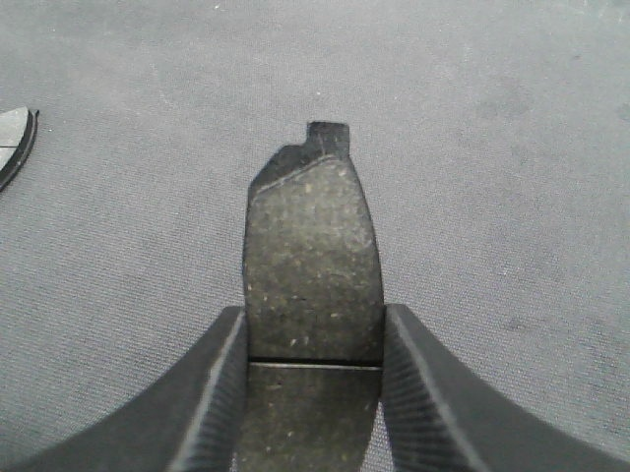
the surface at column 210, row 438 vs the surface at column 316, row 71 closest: surface at column 210, row 438
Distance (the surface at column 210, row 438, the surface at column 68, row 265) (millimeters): 322
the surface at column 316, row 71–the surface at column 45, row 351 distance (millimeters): 333
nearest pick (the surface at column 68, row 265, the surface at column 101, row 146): surface at column 68, row 265
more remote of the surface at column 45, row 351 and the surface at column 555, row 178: surface at column 555, row 178
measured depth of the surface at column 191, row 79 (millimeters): 475
